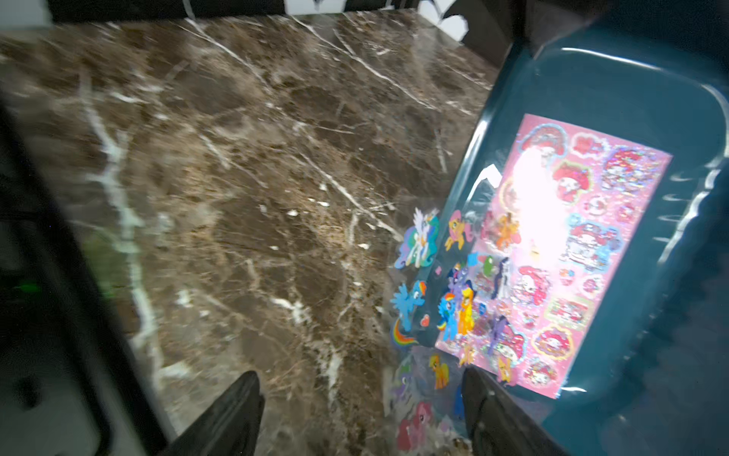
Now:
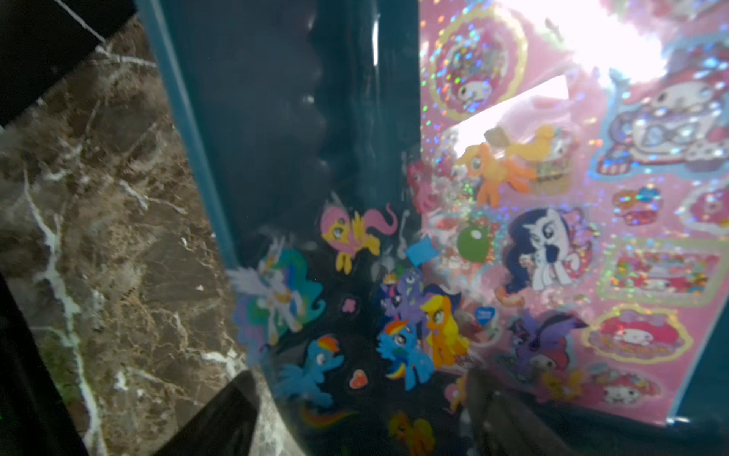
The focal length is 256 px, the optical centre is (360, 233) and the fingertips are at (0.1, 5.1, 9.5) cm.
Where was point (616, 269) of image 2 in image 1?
[552, 305]
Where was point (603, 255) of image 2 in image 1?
[550, 296]
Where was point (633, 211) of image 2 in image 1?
[564, 279]
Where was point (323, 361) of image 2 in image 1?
[416, 297]
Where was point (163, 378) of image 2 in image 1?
[230, 307]
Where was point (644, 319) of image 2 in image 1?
[559, 334]
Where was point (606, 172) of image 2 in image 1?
[558, 258]
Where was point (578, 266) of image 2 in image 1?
[539, 299]
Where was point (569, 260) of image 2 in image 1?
[535, 294]
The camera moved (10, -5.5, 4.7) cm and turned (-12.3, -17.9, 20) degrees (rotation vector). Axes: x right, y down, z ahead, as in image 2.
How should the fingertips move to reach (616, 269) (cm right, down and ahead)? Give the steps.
Match in image 1: (552, 305)
Lens distortion: small
Without the rotation = (552, 305) rotated by (12.3, 17.9, -20) degrees = (727, 153)
Shift in y = 153 - 269 = -116 px
Pixels from centre = 153 - 233 = -80 px
Depth = (focal length * move down - pixels from centre * move ahead) / shift = (256 * (-5.5) - (-80) * 4.7) / (-116) = (-1408 - (-376)) / (-116) = -1032 / (-116) = 8.9 cm
Right of the camera = (x - centre x) * depth / focal length = (616 - 360) * 8.9 / 256 = 8.9 cm
Down from the camera = (y - centre y) * depth / focal length = (269 - 233) * 8.9 / 256 = 1.3 cm
From the fingertips = (right, down, depth) - fingertips = (8.9, 1.3, 8.9) - (0.1, 5.1, 9.5) = (8.8, -3.8, -0.6) cm
Would the fingertips close on that exact spot? no
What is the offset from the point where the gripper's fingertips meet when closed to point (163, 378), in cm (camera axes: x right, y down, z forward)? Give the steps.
Match in image 1: (230, 307)
Lens distortion: small
Without the rotation = (230, 307) rotated by (12.3, 17.9, -20) degrees = (341, 269)
Shift in x = 341 - 163 = 178 px
Pixels from centre = 341 - 360 = -19 px
Depth = (focal length * move right - pixels from centre * move ahead) / shift = (256 * 10 - (-19) * 4.7) / 178 = (2560 - (-89.3)) / 178 = 2649.3 / 178 = 14.9 cm
Right of the camera ~ -11.6 cm
Down from the camera ~ 7.9 cm
From the fingertips = (right, down, depth) - fingertips = (-11.6, 7.9, 14.9) - (0.1, 5.1, 9.5) = (-11.7, 2.8, 5.4) cm
Would the fingertips close on that exact spot? no
